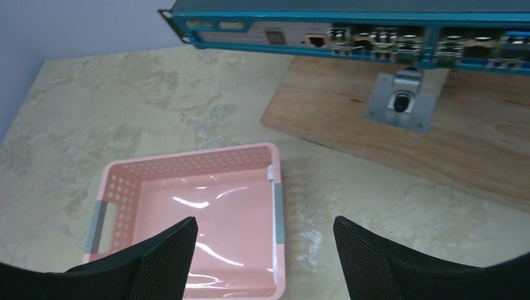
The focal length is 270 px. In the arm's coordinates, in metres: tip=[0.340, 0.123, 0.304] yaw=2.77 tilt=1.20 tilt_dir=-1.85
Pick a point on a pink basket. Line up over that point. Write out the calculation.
Pink basket: at (217, 185)
Where the gripper would land: (313, 261)
Gap right in the picture ≈ -0.156 m
Gap up in the picture ≈ 0.130 m
Picture right, in the arm's axes = (cos(yaw), sin(yaw)) = (cos(2.77), sin(2.77)) = (-0.932, 0.363)
Picture up, in the arm's axes = (-sin(yaw), cos(yaw)) = (-0.363, -0.932)
Move = gap right × picture right + gap up × picture up = -0.156 × (-0.932, 0.363) + 0.130 × (-0.363, -0.932) = (0.098, -0.178) m
Goal = tip + move = (0.340, 0.123) + (0.098, -0.178) = (0.438, -0.055) m
Distance to move = √(0.098² + (-0.178)²) = 0.203 m
Lined up before the move (within 0.02 m)? 0.203 ≥ 0.02, so no
